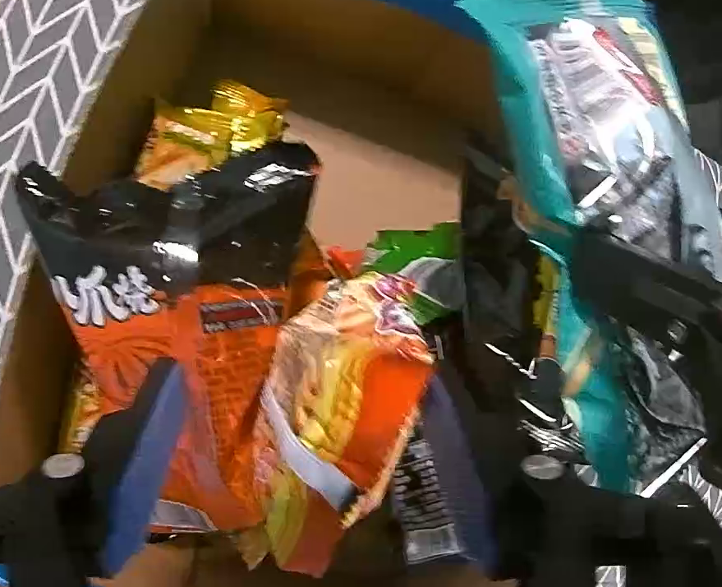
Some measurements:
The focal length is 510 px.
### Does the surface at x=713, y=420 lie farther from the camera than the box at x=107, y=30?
No

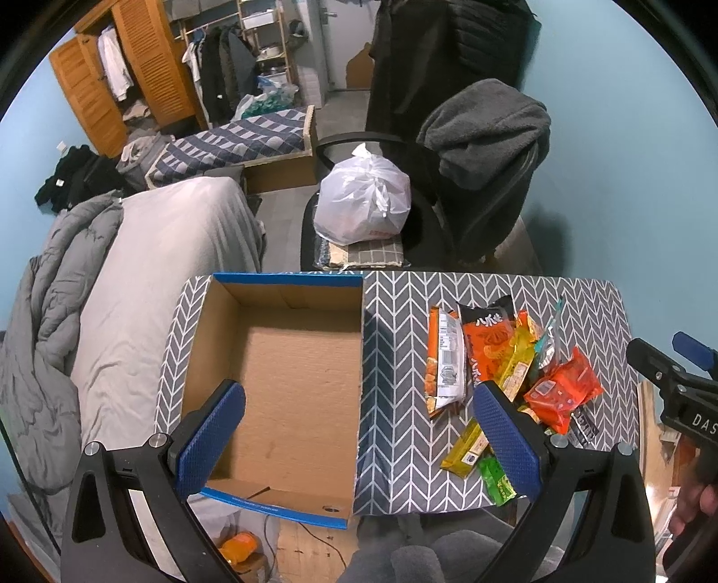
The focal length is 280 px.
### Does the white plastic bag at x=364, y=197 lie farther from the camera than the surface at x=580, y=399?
Yes

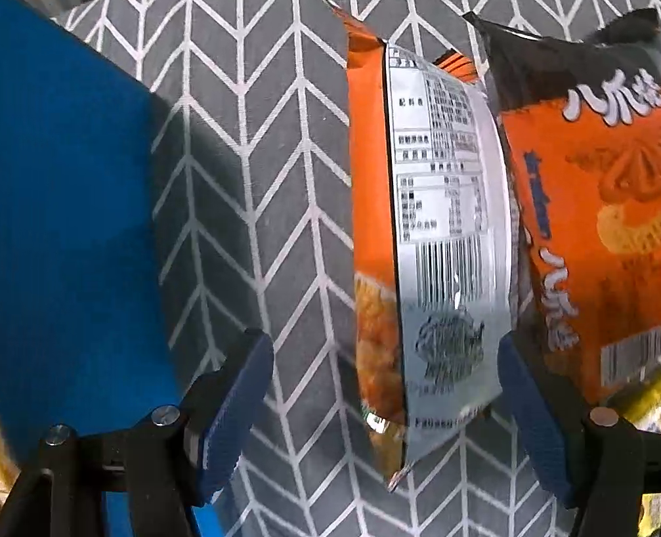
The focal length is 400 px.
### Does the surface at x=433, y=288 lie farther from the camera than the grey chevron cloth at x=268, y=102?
No

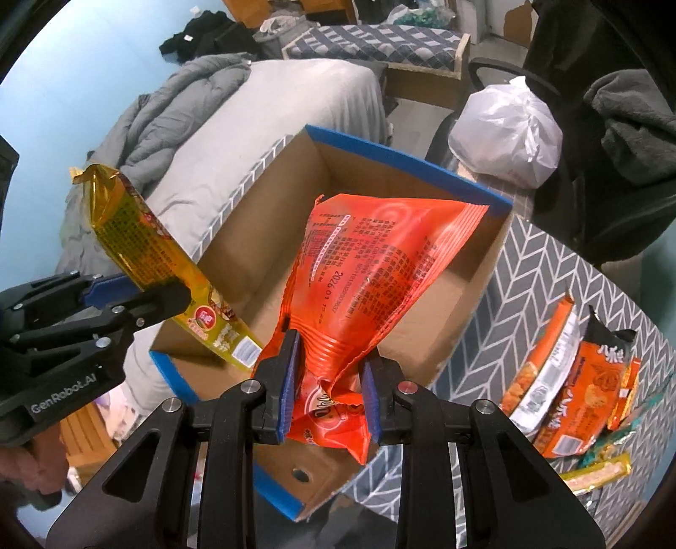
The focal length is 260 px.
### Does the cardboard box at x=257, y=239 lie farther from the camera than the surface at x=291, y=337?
Yes

